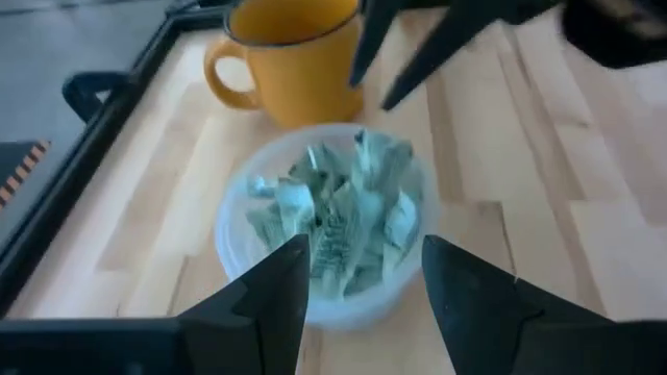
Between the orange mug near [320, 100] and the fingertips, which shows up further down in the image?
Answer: the fingertips
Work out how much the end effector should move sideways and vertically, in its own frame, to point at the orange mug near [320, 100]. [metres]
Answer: left: 0.024 m, then up: 0.030 m
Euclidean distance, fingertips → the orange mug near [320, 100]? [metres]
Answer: 0.193 m
